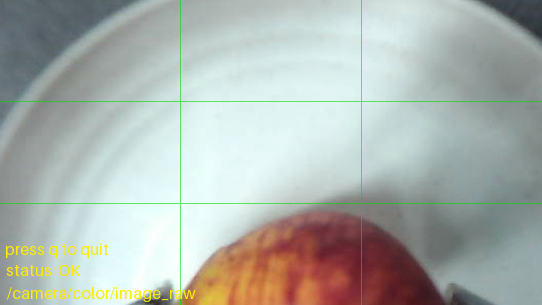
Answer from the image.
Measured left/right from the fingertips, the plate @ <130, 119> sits 2 inches left.
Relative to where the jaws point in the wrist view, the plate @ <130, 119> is 2 inches up.
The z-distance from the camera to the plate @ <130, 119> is 5 inches.
